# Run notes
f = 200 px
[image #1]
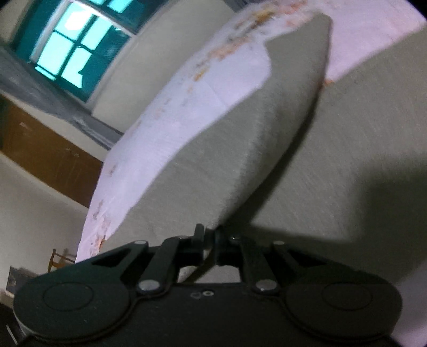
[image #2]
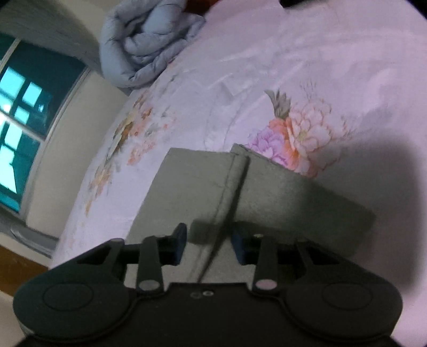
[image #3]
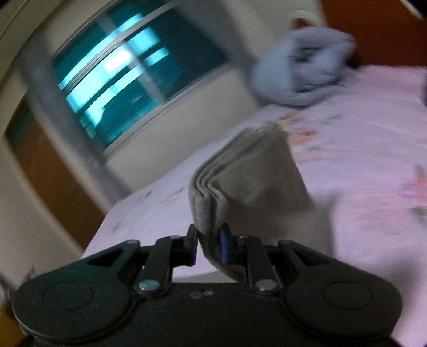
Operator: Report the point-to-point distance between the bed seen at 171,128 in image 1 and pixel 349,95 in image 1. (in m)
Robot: 0.415 m
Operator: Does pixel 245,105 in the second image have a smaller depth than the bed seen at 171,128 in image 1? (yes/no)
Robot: yes
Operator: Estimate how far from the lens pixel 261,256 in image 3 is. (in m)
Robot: 0.079 m
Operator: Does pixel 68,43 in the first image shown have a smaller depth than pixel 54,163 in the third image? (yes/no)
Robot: yes
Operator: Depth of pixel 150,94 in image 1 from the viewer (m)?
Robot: 1.559 m
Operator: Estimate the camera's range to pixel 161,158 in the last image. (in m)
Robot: 1.857 m
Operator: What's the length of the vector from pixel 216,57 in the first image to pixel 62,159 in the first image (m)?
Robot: 2.089 m
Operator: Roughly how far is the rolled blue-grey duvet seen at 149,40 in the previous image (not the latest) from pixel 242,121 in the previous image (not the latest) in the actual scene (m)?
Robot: 0.647 m
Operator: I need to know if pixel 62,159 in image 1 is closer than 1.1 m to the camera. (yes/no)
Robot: no
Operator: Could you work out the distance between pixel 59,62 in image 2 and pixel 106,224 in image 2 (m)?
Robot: 1.721 m
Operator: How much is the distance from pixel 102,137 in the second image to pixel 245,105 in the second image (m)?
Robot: 1.603 m
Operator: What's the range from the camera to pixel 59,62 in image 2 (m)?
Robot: 1.106 m
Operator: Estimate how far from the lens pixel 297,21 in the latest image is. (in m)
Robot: 0.896 m
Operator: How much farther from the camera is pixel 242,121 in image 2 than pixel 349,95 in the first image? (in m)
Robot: 0.067 m
